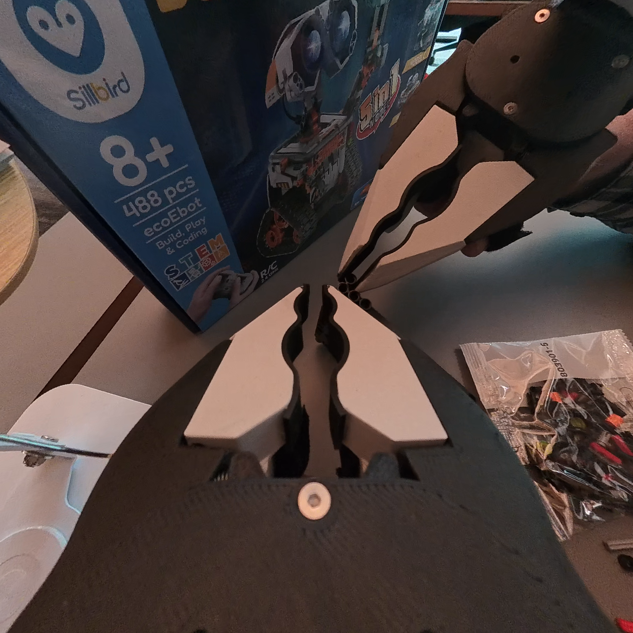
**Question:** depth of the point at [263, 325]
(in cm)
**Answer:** 10.2cm.

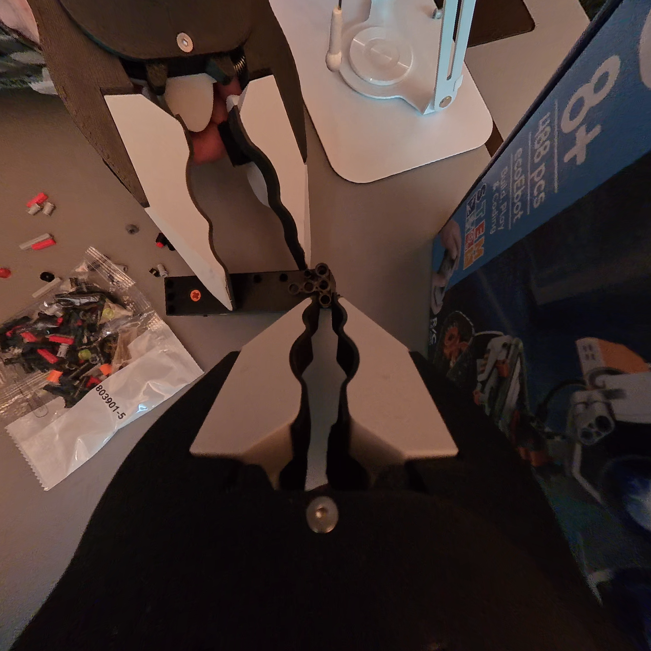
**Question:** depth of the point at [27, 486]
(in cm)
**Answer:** 20.0cm.

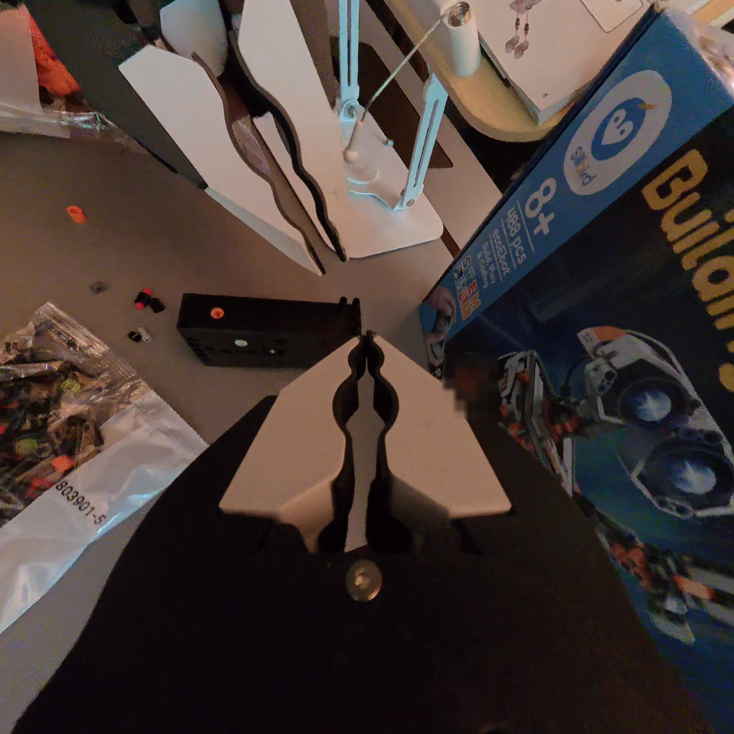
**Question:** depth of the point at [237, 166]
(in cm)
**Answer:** 12.9cm.

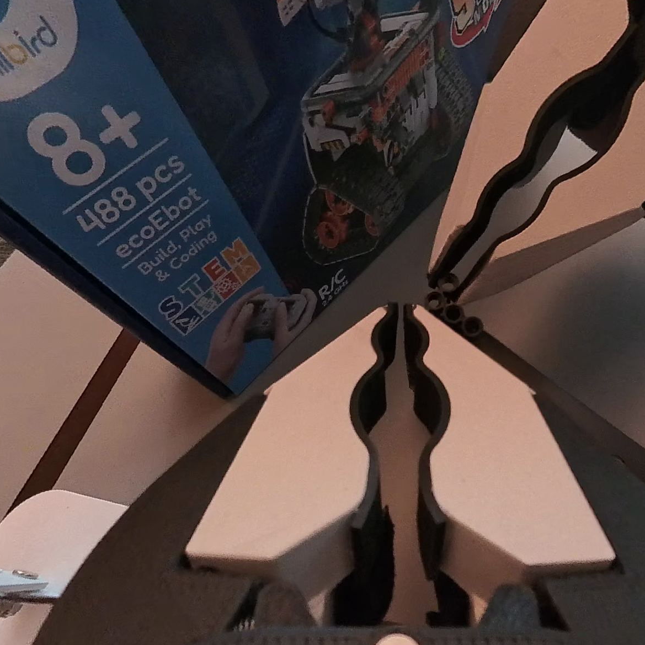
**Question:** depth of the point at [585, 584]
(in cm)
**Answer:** 5.3cm.

